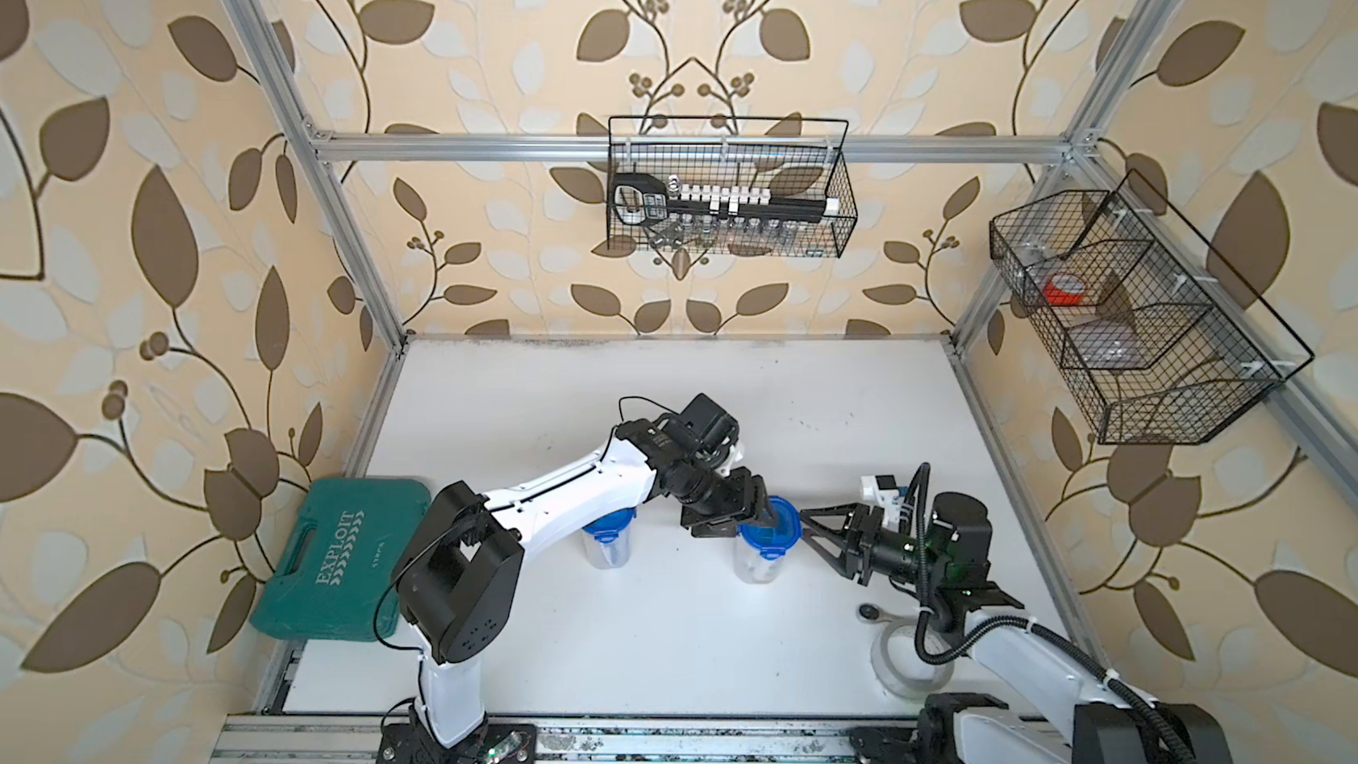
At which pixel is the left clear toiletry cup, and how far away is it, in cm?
(606, 555), 87.6 cm
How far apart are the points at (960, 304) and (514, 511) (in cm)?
104.9
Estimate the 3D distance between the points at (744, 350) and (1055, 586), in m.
0.652
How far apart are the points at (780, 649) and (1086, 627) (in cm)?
48.3
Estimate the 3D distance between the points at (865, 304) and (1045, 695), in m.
0.814
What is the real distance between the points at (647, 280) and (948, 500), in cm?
67.1
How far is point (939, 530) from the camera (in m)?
0.683
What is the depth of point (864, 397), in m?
1.132
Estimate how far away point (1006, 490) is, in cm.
101.9
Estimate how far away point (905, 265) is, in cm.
111.8
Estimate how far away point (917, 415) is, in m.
1.108
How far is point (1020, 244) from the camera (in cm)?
88.1
